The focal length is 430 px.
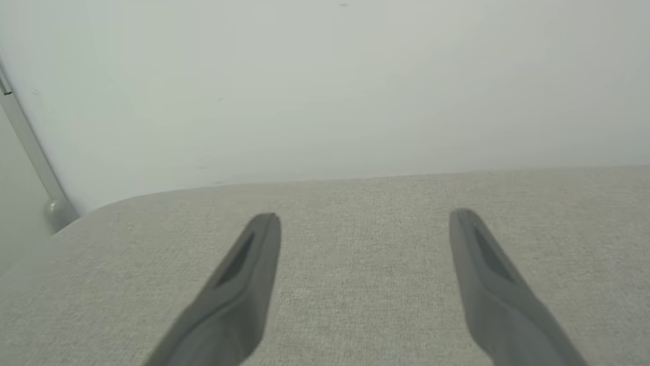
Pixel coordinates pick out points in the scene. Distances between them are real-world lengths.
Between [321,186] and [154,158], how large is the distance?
0.417m

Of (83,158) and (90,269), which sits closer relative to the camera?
(90,269)

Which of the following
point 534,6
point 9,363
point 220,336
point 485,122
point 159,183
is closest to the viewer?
point 220,336

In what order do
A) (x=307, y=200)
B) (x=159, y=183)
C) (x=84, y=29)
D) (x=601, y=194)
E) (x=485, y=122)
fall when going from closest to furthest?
(x=601, y=194) → (x=307, y=200) → (x=485, y=122) → (x=84, y=29) → (x=159, y=183)

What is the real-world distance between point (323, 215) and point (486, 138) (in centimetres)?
33.3

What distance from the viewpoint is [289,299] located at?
11.73 inches

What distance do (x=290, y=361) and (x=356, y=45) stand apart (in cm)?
46.0

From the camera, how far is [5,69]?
753mm

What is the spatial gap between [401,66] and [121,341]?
0.468 m

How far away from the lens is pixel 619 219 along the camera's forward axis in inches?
12.31

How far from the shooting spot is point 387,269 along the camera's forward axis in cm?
30.8

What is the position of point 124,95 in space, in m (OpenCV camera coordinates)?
(-0.313, -0.139, 0.725)

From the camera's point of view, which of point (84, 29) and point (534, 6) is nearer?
point (534, 6)

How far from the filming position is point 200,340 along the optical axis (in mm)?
74

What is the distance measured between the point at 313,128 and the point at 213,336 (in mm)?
608

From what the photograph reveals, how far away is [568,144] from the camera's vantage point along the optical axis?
584 mm

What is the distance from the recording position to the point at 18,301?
1.206ft

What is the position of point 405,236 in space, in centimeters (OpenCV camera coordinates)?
(6.6, 4.4, 34.2)

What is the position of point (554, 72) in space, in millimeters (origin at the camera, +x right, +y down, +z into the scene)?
(312, -152, 547)

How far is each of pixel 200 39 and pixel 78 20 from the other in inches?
7.48

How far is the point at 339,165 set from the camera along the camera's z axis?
69.0 centimetres

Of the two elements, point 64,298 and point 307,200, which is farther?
point 307,200

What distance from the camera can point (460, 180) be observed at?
42.6cm
